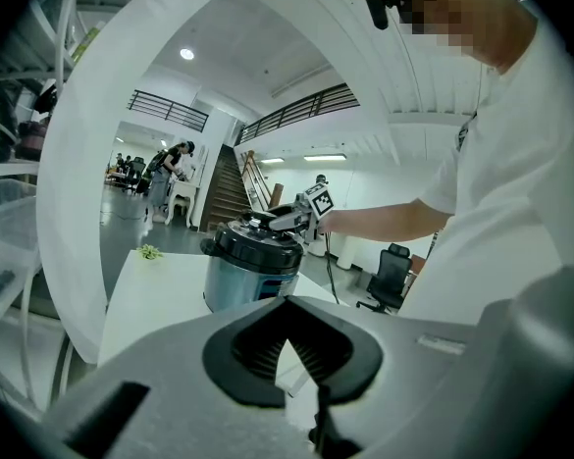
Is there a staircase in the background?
Yes, there is.

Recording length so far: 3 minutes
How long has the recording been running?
The recording has been running for 3 minutes.

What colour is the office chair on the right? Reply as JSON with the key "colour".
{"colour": "black"}

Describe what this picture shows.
A person in a white top holds a gripper device against an electric cooker on a white table, in a large room with a staircase and other people in the background.

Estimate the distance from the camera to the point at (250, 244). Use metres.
The depth is 0.30 m.

